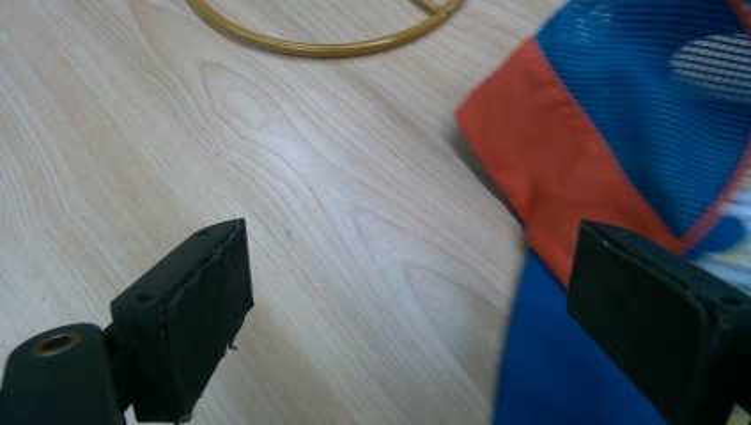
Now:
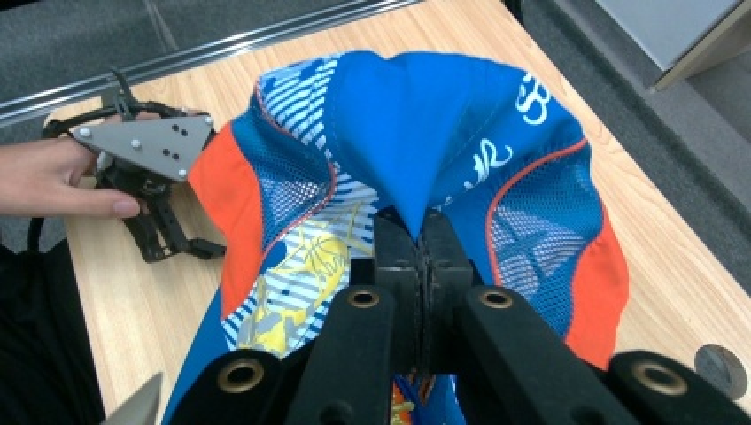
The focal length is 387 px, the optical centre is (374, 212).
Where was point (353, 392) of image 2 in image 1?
on the gripper
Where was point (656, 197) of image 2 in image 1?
out of view
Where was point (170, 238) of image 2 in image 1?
out of view
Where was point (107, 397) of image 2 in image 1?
out of view
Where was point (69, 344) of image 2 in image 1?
out of view
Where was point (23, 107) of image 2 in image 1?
out of view
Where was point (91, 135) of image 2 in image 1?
out of view
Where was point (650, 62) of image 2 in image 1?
out of view
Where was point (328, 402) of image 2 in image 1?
on the gripper
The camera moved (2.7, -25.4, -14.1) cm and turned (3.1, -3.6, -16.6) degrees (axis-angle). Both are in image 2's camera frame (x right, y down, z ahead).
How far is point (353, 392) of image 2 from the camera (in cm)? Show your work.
Same point in image 1: it moves with the camera, so can't triangulate
Estimated depth ≈ 5.0 cm
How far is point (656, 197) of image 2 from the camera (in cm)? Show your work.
Same point in image 1: out of view, so can't triangulate
Estimated depth ≈ 44.2 cm
